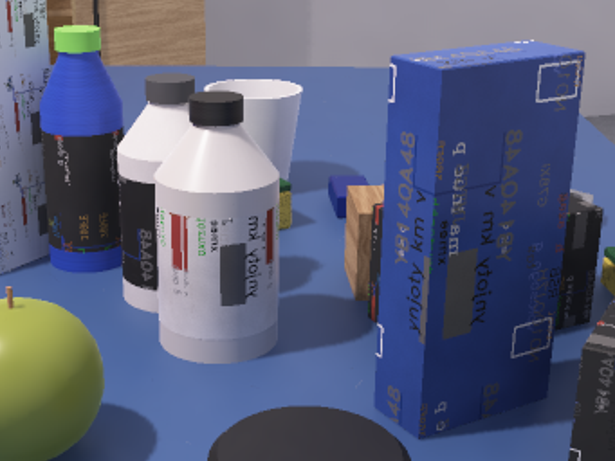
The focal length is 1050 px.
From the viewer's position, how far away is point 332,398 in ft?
1.812

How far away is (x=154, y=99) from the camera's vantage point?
24.59 inches

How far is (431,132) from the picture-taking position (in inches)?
18.39

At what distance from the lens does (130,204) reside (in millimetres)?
634

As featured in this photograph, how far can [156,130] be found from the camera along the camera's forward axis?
622 millimetres

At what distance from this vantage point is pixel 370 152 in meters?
1.012

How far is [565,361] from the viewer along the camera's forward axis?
0.601 metres
